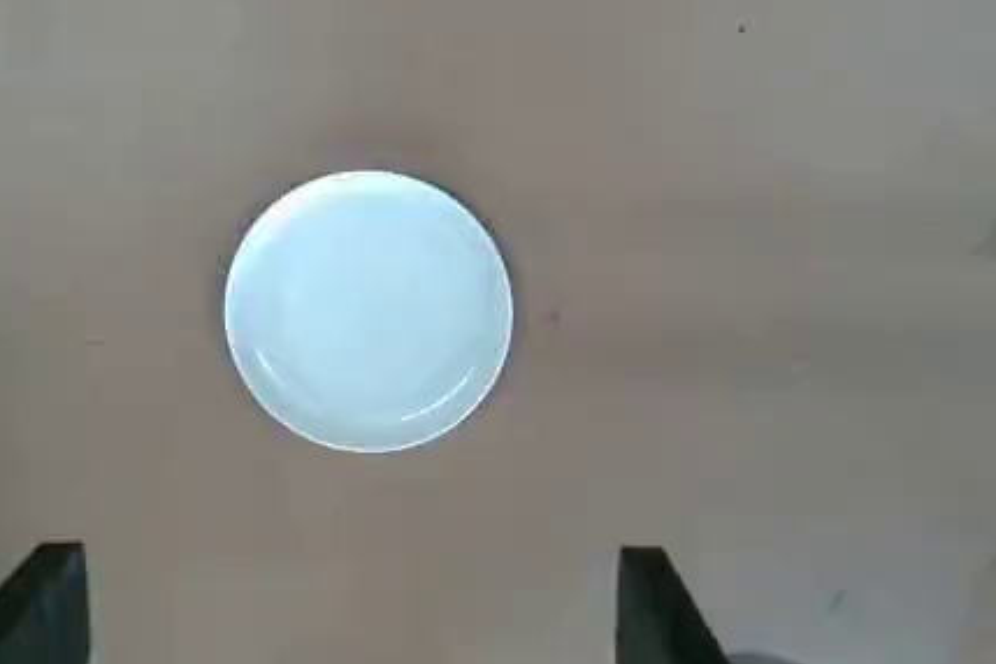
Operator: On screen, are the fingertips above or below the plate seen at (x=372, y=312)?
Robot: below
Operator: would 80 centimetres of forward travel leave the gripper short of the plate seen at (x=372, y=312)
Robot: no
